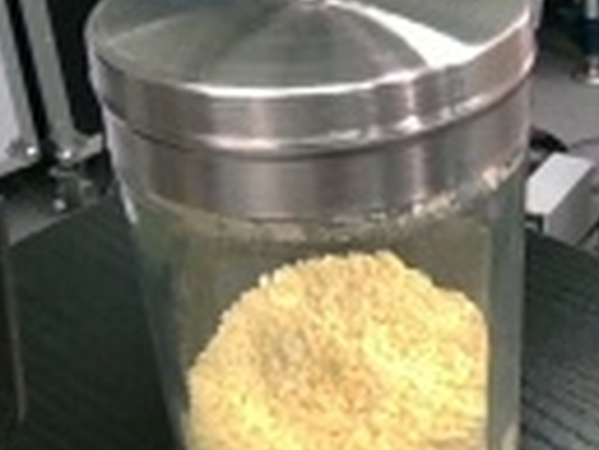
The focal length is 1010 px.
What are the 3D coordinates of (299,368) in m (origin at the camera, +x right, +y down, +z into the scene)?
(0.000, 0.016, 0.113)

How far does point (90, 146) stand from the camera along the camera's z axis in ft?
6.581

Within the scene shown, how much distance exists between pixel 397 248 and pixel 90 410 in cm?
12.4

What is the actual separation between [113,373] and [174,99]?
0.433ft

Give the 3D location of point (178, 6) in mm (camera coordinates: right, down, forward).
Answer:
(-14, -25, 117)

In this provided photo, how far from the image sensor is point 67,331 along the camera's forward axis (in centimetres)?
23.4

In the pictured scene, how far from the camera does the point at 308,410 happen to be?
0.381 feet

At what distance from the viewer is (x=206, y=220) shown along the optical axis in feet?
0.345

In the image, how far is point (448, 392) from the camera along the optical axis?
118mm

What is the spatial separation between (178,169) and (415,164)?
0.079 feet

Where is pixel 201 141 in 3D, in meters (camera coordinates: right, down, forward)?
(-0.009, -0.008, 0.100)

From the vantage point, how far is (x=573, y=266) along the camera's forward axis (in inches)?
9.38

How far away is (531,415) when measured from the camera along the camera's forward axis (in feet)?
0.648

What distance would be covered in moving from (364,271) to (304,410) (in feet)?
0.068

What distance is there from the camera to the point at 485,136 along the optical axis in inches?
4.07

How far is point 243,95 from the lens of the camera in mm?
96

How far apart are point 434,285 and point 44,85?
6.192 feet
